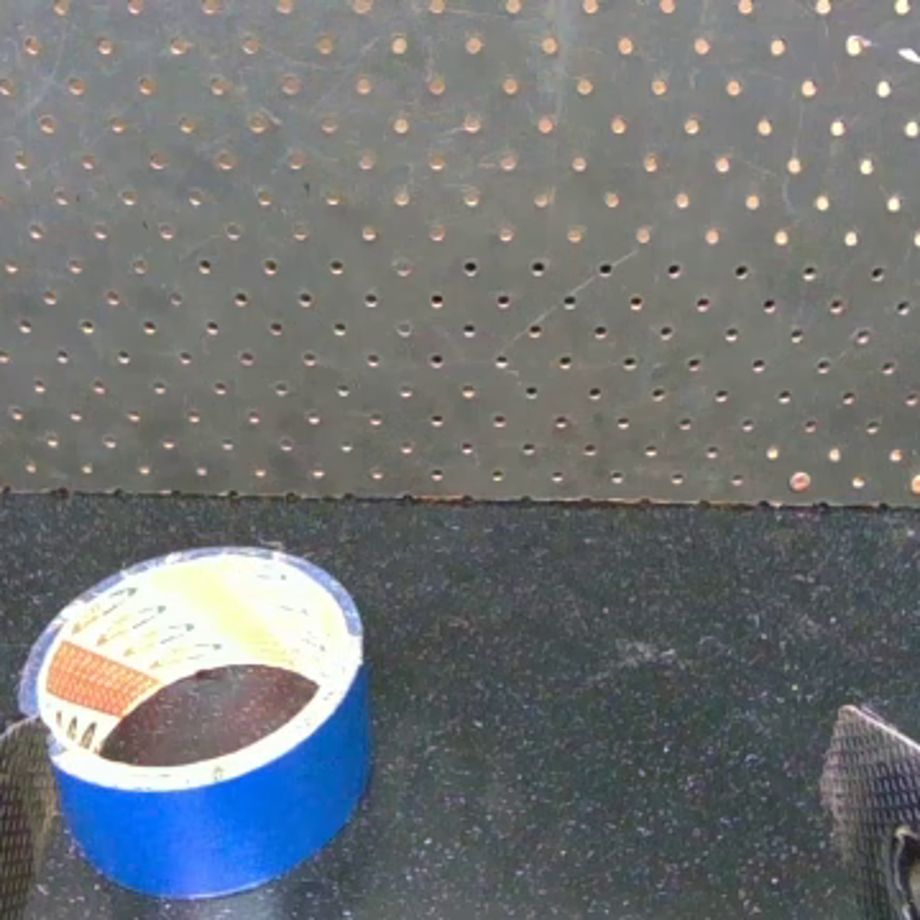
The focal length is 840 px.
To place the blue tape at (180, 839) at the pegboard at (668, 251), the robot would have to move it horizontally to the right in the image.
If the robot picked up the pegboard at (668, 251), it would carry it to the tape roll by moving it to the left in the frame.
the pegboard at (668, 251) is the destination; in depth from the camera, the tape roll goes farther
Toward the pegboard at (668, 251), the blue tape must move in the image in this vertical direction: up.
toward the pegboard at (668, 251), the camera-relative depth direction for the blue tape: farther
